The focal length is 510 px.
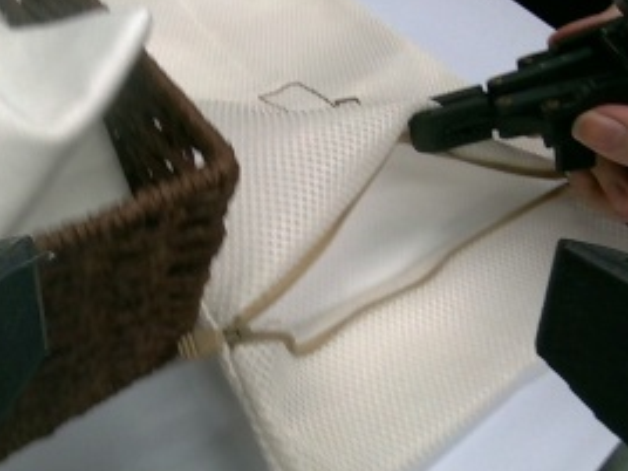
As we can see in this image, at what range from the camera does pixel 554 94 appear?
26.0 cm

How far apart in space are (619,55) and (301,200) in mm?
158

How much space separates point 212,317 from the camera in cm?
22.2

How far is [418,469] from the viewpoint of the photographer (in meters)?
0.233

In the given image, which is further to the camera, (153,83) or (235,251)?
(235,251)

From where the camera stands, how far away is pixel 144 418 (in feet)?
0.669

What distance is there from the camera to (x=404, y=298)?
0.282 m

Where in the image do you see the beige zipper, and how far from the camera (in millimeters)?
(371, 305), 271 millimeters

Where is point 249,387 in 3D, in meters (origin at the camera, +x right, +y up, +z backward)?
(-0.029, -0.067, -0.223)

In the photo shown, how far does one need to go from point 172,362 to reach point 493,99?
0.208 meters

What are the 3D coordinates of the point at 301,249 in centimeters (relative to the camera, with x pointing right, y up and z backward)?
(-0.7, -0.6, -23.4)

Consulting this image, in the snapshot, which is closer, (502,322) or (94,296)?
(94,296)

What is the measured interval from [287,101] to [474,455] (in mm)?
236

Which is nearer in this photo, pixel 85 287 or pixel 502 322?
pixel 85 287

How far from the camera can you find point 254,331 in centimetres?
23.4

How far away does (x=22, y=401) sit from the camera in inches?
6.02

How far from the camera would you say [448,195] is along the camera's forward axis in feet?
1.097

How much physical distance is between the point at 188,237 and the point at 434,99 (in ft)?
0.634
